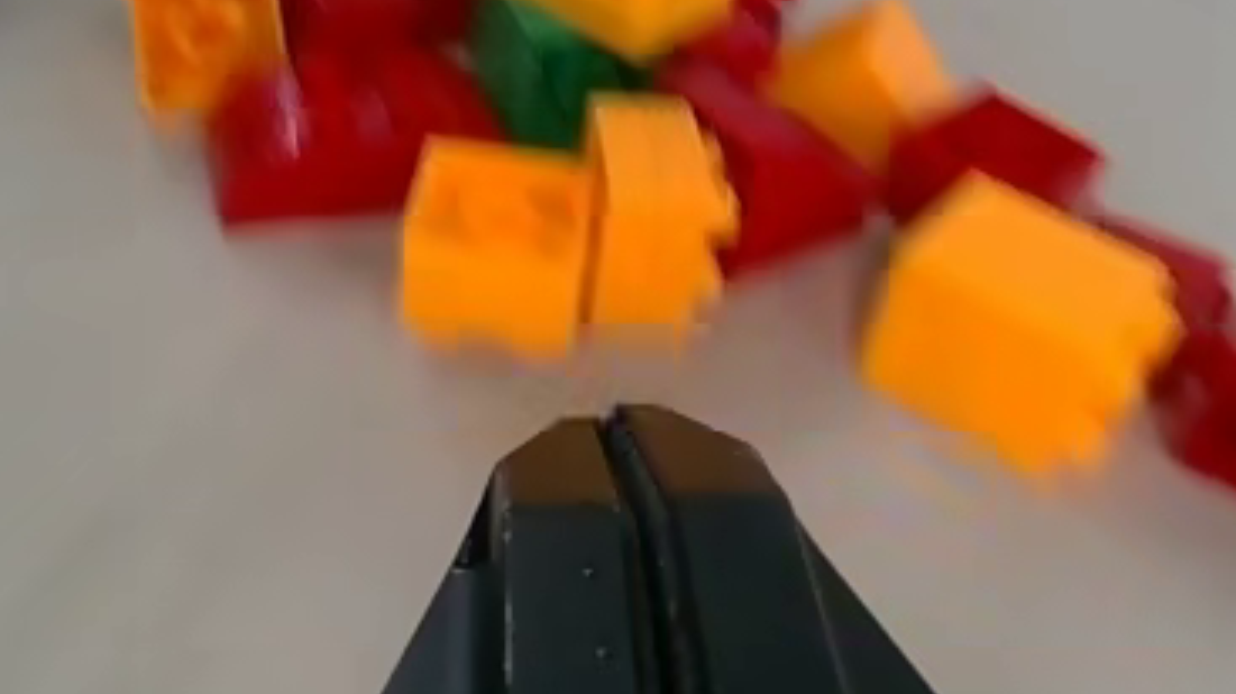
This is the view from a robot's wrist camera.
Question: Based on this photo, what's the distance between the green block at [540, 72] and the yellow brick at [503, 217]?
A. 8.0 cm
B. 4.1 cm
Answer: B. 4.1 cm

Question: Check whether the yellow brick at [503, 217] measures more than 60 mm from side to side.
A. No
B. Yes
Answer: A. No

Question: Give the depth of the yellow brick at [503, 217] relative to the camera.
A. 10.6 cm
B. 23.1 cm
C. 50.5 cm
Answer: B. 23.1 cm

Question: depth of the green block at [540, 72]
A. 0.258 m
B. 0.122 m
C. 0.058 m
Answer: A. 0.258 m

